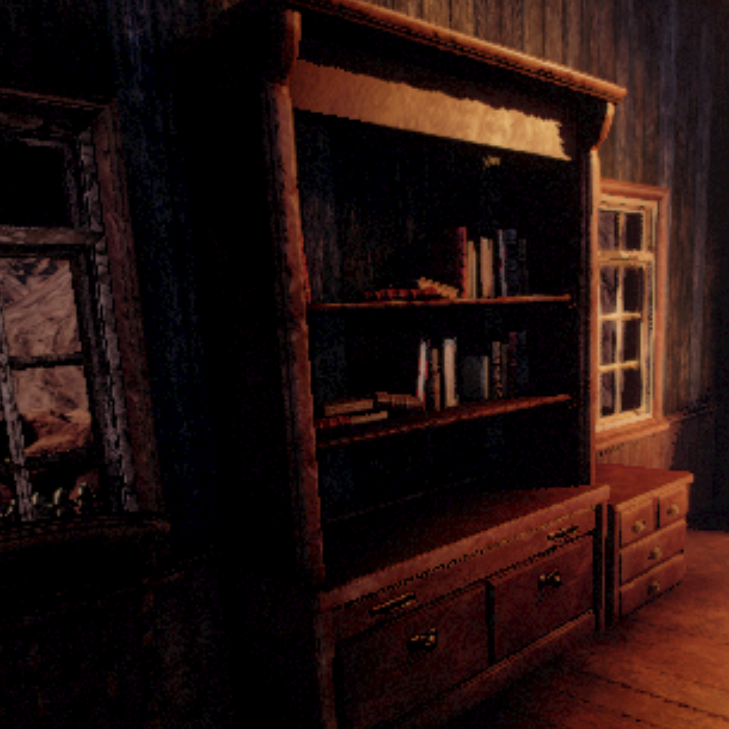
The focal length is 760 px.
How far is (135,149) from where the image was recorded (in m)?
2.83

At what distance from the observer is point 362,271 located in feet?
11.7

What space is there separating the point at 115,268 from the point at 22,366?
448 millimetres

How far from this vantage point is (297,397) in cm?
257

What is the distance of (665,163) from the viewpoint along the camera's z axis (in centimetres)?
559

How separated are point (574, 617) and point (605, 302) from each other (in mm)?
11079

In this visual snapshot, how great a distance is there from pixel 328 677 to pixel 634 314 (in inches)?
148

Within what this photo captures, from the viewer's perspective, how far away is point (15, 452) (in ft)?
8.26

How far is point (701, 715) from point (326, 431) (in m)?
1.98

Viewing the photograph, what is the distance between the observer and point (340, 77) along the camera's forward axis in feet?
9.26

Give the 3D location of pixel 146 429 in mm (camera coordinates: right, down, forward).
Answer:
(-770, 251, 2725)

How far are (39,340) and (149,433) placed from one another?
52.5 feet

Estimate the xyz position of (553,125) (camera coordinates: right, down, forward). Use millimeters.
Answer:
(872, -1053, 3730)

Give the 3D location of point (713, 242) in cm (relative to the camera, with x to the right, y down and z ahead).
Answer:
(275, -90, 621)

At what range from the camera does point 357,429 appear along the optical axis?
3073mm

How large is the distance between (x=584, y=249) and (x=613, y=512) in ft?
4.40

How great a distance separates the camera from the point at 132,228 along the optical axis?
2809mm

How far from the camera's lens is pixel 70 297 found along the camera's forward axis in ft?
61.1
